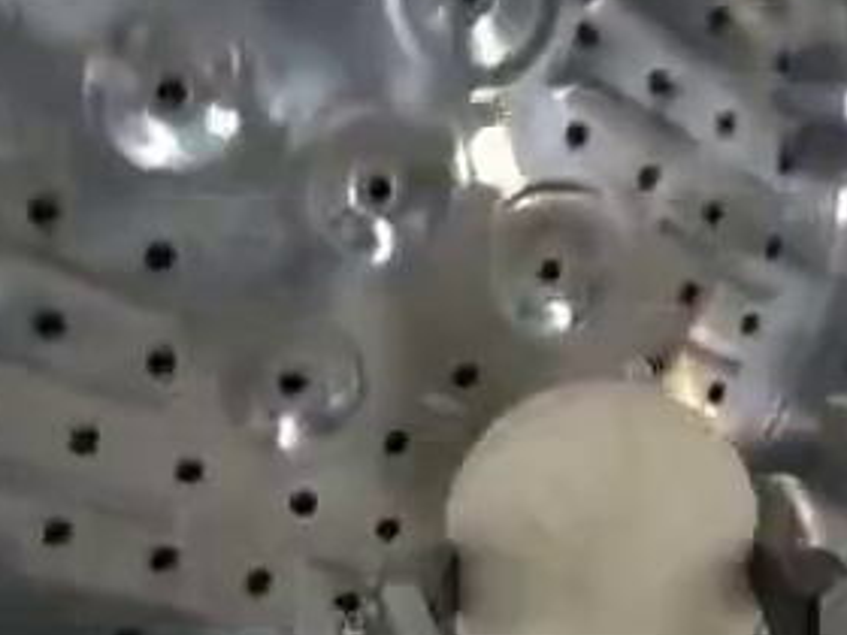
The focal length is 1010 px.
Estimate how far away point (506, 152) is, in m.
0.252
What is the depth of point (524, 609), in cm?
20.0
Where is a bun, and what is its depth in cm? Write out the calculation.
Location: (600, 527)
Edges: (446, 520), (757, 520)
Size in pixels = 757 - 446 = 311 px
Physical size: about 6.5 cm
Depth = focal length * physical size / size in pixels = 1010 * 6.5 / 311 = 21.1 cm
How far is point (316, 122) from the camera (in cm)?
23.0
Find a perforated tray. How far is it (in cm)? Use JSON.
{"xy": [201, 279], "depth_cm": 23.0}
